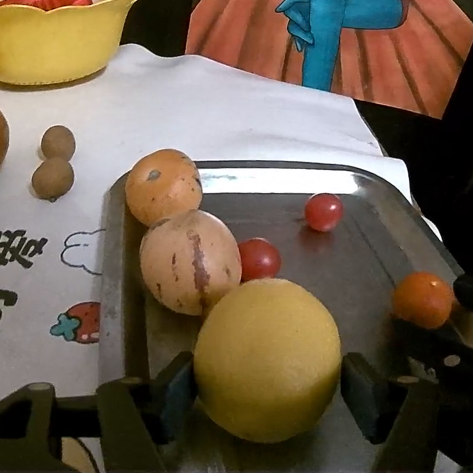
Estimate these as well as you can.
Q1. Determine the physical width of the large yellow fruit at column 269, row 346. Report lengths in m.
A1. ~0.049 metres.

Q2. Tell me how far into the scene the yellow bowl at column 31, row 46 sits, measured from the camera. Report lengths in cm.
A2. ~33.2 centimetres.

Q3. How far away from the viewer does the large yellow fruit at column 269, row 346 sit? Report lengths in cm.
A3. ~12.9 centimetres.

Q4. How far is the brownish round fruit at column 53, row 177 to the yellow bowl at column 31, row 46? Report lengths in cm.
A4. ~20.6 centimetres.

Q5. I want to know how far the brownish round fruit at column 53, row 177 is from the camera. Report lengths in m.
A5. ~0.243 metres.

